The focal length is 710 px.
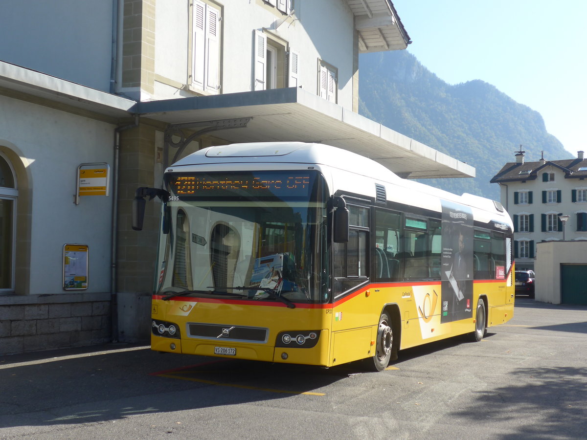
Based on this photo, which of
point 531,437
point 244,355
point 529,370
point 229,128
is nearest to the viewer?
point 531,437

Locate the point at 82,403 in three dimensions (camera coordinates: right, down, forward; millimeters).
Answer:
(-2279, 1983, 7676)

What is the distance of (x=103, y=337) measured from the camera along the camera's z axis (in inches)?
521

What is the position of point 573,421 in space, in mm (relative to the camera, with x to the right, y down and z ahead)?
(2835, 2043, 7180)

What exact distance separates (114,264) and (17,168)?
8.63 feet

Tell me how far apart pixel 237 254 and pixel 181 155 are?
6.81 meters

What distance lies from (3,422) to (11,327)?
5070mm

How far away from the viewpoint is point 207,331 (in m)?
8.62

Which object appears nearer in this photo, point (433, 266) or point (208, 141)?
point (433, 266)

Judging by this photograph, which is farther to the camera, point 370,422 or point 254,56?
point 254,56

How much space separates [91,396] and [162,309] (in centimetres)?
140

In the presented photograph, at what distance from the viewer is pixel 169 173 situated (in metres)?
9.19

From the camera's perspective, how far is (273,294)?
8.33m

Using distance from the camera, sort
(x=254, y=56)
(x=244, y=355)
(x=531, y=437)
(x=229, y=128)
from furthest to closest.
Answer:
(x=254, y=56) > (x=229, y=128) > (x=244, y=355) > (x=531, y=437)

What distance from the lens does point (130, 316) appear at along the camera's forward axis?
1340cm

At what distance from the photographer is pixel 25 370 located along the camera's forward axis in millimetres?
9781

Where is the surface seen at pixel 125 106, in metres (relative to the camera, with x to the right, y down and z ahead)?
(-3.08, -2.08, 13.02)

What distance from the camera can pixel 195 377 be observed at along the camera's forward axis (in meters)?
9.45

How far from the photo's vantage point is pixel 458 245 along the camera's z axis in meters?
13.6

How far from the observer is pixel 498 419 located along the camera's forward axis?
23.7 feet

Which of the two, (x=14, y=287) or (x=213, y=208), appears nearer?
(x=213, y=208)

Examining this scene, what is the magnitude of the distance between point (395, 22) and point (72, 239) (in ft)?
46.8

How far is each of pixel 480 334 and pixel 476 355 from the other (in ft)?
8.84
